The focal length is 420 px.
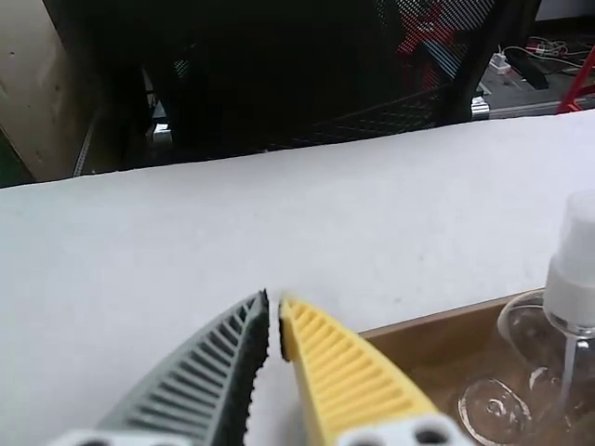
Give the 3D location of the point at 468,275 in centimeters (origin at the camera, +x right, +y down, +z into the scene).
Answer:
(12.7, 3.8, 31.5)

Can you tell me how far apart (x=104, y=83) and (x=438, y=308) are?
6.605ft

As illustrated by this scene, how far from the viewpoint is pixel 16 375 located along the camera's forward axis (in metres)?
0.282

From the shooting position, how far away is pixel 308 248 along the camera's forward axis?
343mm

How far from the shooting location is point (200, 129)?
67.9cm

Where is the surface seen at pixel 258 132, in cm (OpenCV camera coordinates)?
(-6.4, -14.7, 67.2)

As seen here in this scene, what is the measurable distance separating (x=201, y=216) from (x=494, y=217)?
0.254m

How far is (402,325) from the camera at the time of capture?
229mm

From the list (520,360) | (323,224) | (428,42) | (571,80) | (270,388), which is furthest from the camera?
(571,80)

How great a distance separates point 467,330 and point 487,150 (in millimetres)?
240

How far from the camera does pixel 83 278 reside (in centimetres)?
33.8

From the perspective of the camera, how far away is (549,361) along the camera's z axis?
0.169 m

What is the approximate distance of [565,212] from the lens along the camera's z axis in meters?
0.354

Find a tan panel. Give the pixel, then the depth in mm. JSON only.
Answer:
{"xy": [28, 83], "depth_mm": 1343}

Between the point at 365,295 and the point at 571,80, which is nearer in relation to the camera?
the point at 365,295

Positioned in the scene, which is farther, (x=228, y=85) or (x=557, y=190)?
(x=228, y=85)

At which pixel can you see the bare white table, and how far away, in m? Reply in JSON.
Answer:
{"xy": [185, 232], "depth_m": 0.366}

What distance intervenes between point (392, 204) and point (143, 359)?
23.4 cm

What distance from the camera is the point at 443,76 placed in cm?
64.2
